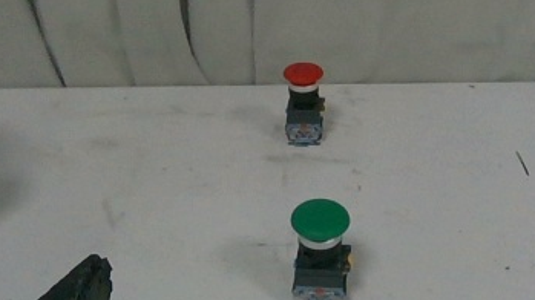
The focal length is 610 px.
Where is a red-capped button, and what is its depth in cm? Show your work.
Position in the image: (301, 74)
Edge pixels: (284, 74), (322, 74)
Size in pixels = 322 - 284 = 38 px
True size ≈ 3.6 cm
Depth = focal length · true size / size in pixels = 610 · 3.6 / 38 = 57.8 cm
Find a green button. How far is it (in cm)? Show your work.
Position in the image: (321, 221)
Edge pixels: (292, 221), (350, 221)
Size in pixels = 350 - 292 = 58 px
True size ≈ 3.7 cm
Depth = focal length · true size / size in pixels = 610 · 3.7 / 58 = 38.9 cm
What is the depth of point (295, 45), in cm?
67.9
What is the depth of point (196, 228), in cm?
50.5
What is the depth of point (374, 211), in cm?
51.7
